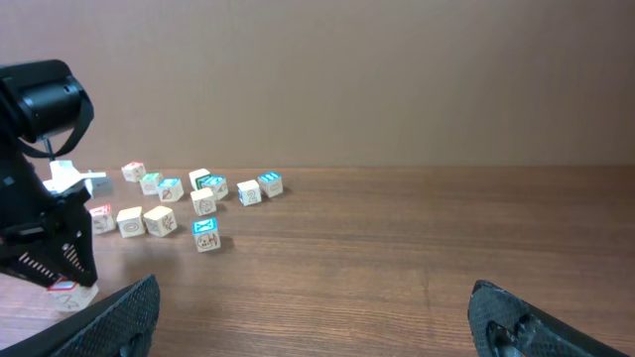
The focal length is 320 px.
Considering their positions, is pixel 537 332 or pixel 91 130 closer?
pixel 537 332

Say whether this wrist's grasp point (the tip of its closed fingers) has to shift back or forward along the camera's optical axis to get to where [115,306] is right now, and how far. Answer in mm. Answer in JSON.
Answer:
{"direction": "back", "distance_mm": 20}

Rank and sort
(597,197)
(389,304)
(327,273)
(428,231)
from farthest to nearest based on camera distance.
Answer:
(597,197) → (428,231) → (327,273) → (389,304)

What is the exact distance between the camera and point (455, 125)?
1.920 ft

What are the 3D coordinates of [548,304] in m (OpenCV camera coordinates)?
(0.227, 0.124, 0.310)

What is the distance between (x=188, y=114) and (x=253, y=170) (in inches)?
6.63

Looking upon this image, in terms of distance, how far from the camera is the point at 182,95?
2.030 feet

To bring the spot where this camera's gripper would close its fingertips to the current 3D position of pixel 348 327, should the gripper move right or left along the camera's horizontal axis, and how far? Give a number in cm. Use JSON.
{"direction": "right", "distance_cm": 3.2}

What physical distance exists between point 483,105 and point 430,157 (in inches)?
5.04

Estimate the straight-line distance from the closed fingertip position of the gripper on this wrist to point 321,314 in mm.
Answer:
242

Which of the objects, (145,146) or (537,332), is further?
(145,146)

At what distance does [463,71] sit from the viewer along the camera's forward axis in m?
0.544

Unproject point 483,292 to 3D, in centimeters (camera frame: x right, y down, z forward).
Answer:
(4.6, 3.2, 8.8)

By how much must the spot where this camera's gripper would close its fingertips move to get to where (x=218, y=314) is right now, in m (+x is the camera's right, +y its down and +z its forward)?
(-0.096, 0.104, 0.228)

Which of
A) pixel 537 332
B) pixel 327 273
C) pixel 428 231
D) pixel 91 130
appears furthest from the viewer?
pixel 91 130

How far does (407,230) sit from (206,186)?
0.326 metres

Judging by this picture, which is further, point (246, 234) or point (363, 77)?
point (363, 77)

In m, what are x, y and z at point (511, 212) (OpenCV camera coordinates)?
(0.284, 0.051, 0.462)

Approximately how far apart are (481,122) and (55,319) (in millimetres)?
667

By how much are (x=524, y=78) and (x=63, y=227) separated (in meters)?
0.674

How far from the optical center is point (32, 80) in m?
0.285

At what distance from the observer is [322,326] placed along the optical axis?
0.991 feet

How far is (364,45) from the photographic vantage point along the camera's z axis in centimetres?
54.3

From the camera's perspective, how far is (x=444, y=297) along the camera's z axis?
32.5 centimetres

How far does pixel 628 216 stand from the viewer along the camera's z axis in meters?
0.436

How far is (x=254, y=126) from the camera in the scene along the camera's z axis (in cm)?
63.1

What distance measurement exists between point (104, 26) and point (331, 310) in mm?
624
